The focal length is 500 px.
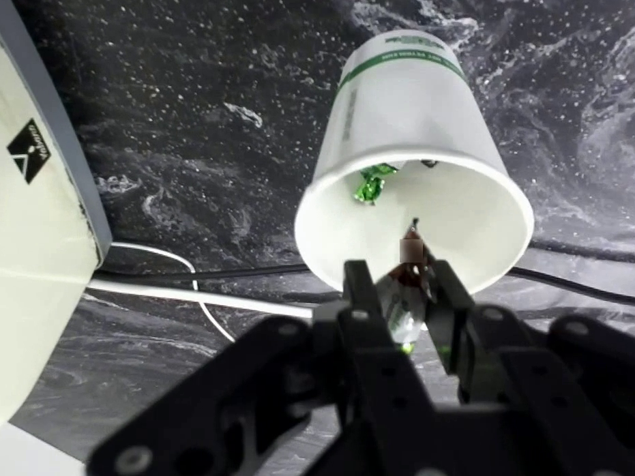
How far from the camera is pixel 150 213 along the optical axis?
35.3 centimetres

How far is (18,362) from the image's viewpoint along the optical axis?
0.869ft

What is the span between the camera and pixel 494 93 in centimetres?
26.6

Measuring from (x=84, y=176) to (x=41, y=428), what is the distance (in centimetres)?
60.7

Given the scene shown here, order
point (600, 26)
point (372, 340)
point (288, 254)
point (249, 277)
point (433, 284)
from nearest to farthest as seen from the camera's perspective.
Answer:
point (372, 340) < point (433, 284) < point (600, 26) < point (288, 254) < point (249, 277)

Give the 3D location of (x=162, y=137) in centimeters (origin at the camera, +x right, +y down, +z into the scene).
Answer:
(-9.4, -6.1, 30.0)

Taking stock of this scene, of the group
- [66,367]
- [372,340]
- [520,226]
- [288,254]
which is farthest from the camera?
[66,367]

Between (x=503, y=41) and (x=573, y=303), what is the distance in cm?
25.1

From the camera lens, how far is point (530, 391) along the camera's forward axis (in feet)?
0.302

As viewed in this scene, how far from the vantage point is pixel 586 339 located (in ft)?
0.383

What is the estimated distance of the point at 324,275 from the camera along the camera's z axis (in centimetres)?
21.0

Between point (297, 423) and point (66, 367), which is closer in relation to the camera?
point (297, 423)

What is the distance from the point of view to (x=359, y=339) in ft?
0.380

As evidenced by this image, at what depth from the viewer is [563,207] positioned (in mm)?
328

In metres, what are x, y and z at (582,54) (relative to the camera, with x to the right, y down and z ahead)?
(0.129, -0.089, 0.247)

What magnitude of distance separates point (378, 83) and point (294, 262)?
20.1cm

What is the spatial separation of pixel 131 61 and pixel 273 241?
0.515 ft

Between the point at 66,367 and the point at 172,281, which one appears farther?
the point at 66,367

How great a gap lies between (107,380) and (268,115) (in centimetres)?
44.4

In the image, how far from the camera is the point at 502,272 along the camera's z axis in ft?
0.676

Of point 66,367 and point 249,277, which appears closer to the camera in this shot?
point 249,277

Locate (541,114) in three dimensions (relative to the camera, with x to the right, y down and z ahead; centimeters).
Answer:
(12.1, -6.7, 27.4)

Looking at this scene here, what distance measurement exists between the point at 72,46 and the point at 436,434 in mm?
266
